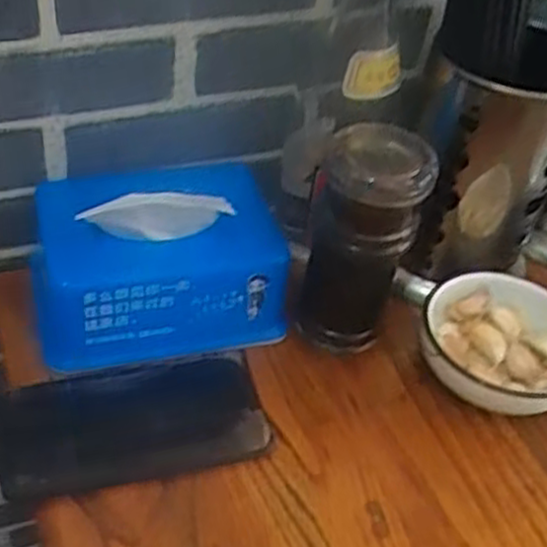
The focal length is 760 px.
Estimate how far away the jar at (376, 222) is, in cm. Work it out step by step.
Edge pixels: (395, 125), (313, 341)
Real span ≈ 14.2 cm
Span in the image = √((395 − 313)² + (341 − 125)²) = 231 px
Distance from the camera = focal length × real span / span in the image = 760 × 14.2 / 231 = 46.7 cm
